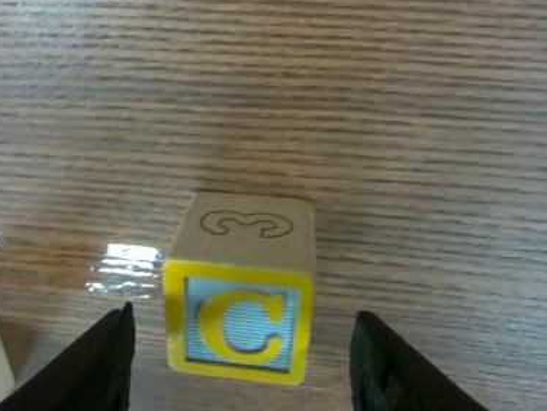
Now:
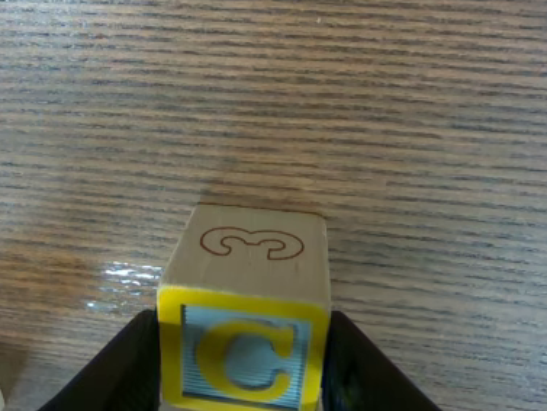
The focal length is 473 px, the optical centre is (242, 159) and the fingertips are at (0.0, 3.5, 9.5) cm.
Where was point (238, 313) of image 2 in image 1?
[235, 284]
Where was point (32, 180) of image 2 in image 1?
[41, 170]
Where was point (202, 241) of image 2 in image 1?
[202, 223]
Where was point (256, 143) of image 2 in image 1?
[247, 132]
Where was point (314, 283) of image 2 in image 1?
[301, 257]
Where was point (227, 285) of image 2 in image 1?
[225, 259]
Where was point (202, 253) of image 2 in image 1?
[202, 233]
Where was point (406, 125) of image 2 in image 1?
[381, 114]
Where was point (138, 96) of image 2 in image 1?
[139, 91]
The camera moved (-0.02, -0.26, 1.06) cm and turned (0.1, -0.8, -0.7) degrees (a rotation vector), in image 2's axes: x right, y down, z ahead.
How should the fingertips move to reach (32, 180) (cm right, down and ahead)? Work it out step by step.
In image 1: (41, 170)
Lens distortion: small
Corrected for the turn = (41, 170) rotated by (-0.1, 0.8, 0.7) degrees = (49, 168)
Disparity in x = 49 - 32 = 17 px
Pixels from centre = 49 - 242 = -193 px
Depth = (focal length * move right - pixels from centre * move ahead) / disparity = (473 * (-0.02) - (-193) * 1.06) / 17 = (-9.46 - (-204.58)) / 17 = 195.12 / 17 = 11.5 cm
Right of the camera = (x - centre x) * depth / focal length = (32 - 242) * 11.5 / 473 = -5.1 cm
Down from the camera = (y - centre y) * depth / focal length = (180 - 159) * 11.5 / 473 = 0.5 cm
From the fingertips = (right, down, depth) - fingertips = (-5.1, 0.5, 11.5) - (0.0, 3.5, 9.5) = (-5.1, -3.0, 2.0) cm
Between the fingers? no
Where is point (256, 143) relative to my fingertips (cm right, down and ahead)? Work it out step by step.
In image 1: (247, 132)
Lens distortion: small
Corrected for the turn = (247, 132) rotated by (-0.1, 0.8, 0.7) degrees = (254, 133)
Disparity in y = 133 - 143 = -10 px
Pixels from centre = 133 - 159 = -26 px
Depth = (focal length * move down - pixels from centre * move ahead) / disparity = (473 * (-0.26) - (-26) * 1.06) / (-10) = (-122.98 - (-27.56)) / (-10) = -95.42 / (-10) = 9.5 cm
Right of the camera = (x - centre x) * depth / focal length = (256 - 242) * 9.5 / 473 = 0.3 cm
Down from the camera = (y - centre y) * depth / focal length = (143 - 159) * 9.5 / 473 = -0.3 cm
From the fingertips = (right, down, depth) - fingertips = (0.3, -0.3, 9.5) - (0.0, 3.5, 9.5) = (0.3, -3.8, 0.0) cm
Between the fingers? no
